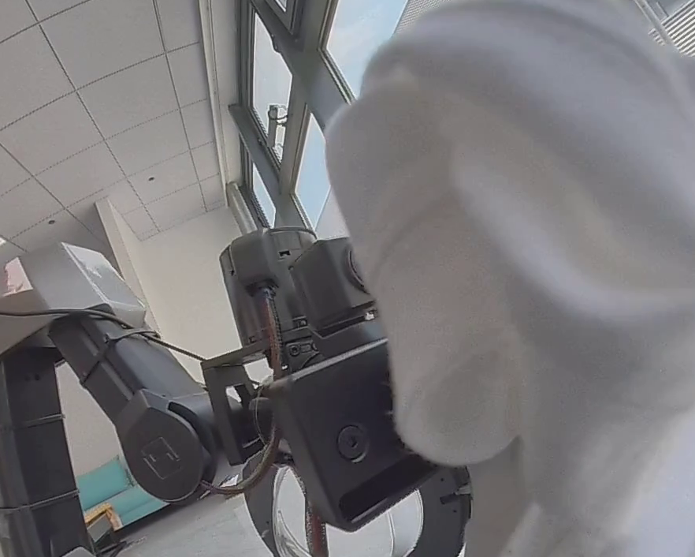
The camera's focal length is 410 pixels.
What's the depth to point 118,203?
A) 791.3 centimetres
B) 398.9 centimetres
B
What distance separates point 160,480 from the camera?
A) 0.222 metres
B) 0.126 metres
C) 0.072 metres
A
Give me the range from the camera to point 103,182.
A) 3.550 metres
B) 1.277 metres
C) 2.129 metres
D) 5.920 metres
A
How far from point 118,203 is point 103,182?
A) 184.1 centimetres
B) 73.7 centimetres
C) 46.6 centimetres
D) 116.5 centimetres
C
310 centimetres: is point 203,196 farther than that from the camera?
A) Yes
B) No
A
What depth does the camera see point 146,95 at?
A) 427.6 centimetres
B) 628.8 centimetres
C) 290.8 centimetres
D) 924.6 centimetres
C
